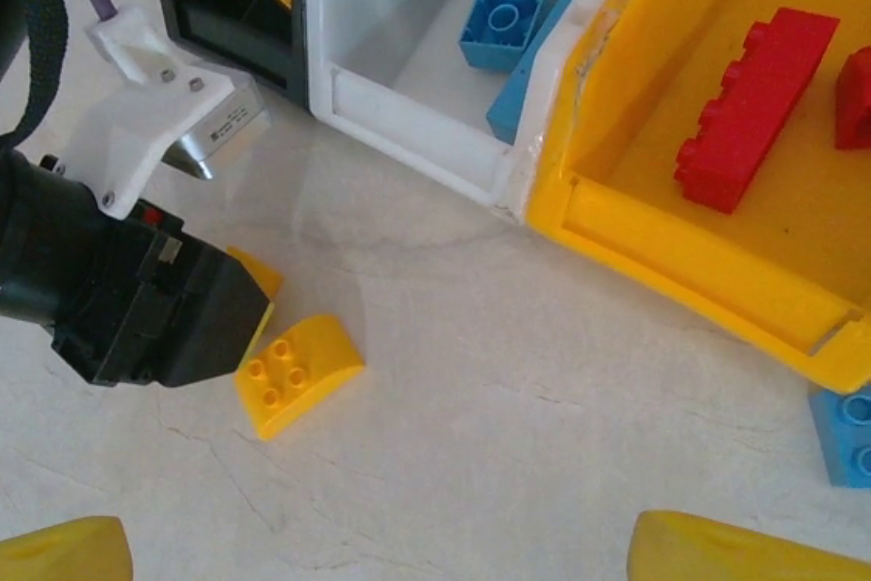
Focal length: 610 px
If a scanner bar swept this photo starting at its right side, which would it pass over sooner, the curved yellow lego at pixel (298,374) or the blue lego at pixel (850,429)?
The blue lego

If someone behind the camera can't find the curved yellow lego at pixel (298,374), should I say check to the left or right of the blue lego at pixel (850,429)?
Left

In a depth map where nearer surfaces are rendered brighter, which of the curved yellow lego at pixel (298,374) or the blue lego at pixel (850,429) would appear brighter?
The blue lego

